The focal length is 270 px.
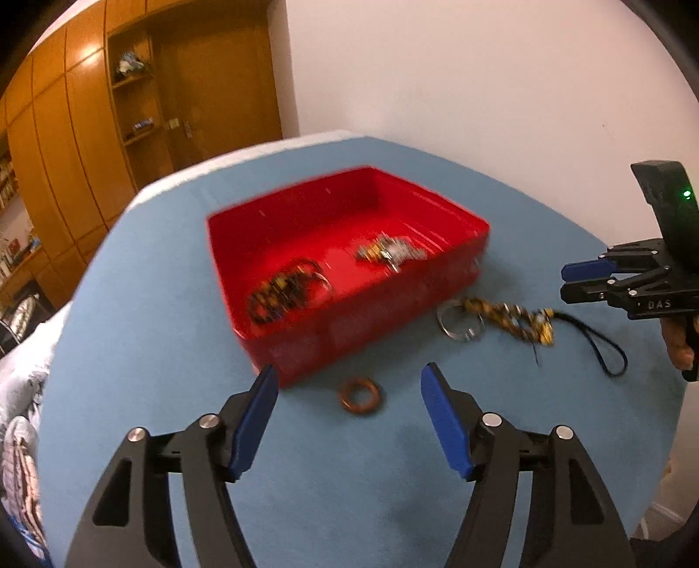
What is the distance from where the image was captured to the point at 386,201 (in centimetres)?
37.9

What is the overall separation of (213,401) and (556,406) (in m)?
0.282

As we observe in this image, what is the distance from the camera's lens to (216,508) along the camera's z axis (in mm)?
39

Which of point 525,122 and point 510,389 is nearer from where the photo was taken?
point 510,389

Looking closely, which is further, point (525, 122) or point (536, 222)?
point (525, 122)

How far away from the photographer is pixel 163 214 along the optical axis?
51.7cm

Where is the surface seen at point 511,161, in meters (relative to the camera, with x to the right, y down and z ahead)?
(0.408, -0.339, 0.521)

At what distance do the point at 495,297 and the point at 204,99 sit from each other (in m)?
2.631

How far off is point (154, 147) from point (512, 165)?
2333mm

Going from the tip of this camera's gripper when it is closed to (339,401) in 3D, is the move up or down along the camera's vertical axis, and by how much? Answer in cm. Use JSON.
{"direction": "down", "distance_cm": 4.3}

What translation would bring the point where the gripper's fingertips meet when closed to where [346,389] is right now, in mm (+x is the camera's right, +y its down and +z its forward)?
(-1, 33, 57)

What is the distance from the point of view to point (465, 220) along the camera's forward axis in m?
0.260

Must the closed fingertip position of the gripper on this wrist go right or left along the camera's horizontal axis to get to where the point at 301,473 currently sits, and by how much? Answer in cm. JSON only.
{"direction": "left", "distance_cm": 3.1}

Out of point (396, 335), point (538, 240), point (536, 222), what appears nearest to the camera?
point (396, 335)

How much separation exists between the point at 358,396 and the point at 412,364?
0.166 ft

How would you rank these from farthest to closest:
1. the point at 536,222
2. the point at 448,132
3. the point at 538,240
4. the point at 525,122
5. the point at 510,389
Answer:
the point at 448,132 → the point at 525,122 → the point at 536,222 → the point at 538,240 → the point at 510,389

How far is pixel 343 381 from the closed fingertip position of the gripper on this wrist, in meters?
0.074

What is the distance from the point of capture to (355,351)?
0.709ft

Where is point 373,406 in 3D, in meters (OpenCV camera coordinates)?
(0.018, 0.079, 0.181)

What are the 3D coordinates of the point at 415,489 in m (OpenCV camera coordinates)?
(0.042, 0.122, 0.134)

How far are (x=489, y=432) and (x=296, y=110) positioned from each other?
2221 millimetres

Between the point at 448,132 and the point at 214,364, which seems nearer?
the point at 214,364

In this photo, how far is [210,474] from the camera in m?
0.049

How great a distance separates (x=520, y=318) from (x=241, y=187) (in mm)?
600

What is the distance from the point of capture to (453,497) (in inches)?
4.95

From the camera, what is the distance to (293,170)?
0.611 meters

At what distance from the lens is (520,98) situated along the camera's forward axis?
0.396 m
